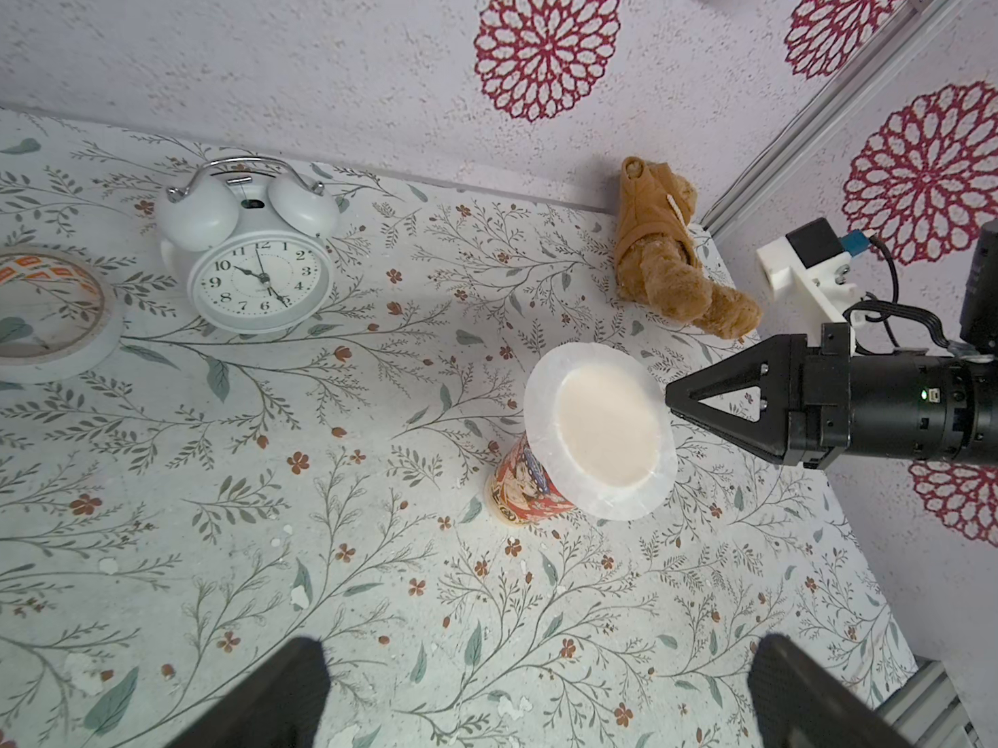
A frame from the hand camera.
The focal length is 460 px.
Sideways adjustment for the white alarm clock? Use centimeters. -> Left by 20.6 cm.
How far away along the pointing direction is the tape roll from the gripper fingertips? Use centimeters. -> Approximately 25.1 cm.
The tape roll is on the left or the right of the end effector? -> Left.
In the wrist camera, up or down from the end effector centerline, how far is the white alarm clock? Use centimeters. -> Up by 4.8 cm.
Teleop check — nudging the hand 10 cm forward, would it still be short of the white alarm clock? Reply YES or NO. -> YES.
